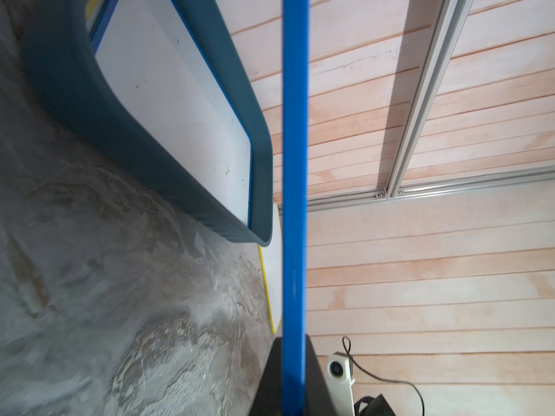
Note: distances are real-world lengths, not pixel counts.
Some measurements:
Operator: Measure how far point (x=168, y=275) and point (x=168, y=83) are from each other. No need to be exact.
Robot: 20 cm
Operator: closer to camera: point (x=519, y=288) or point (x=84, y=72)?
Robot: Point (x=84, y=72)
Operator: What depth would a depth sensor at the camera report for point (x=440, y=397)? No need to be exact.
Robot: 57 cm
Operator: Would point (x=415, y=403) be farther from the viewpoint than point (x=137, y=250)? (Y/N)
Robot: Y
